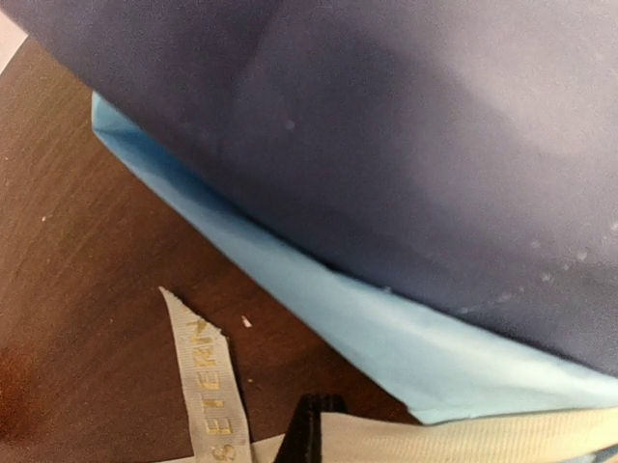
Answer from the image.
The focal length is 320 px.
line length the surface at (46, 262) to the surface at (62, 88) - 5.0in
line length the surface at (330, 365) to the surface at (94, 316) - 4.5in
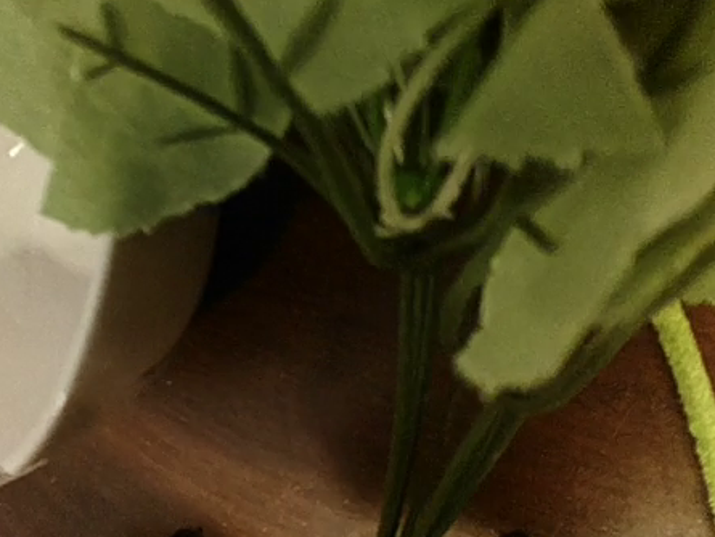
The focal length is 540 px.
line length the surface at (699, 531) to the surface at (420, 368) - 3.1in
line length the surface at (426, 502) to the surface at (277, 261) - 2.7in
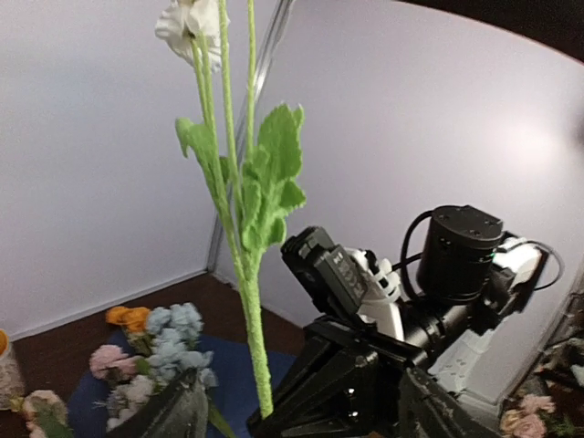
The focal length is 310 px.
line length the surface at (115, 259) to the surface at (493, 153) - 36.7in
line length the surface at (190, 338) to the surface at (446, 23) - 36.6in
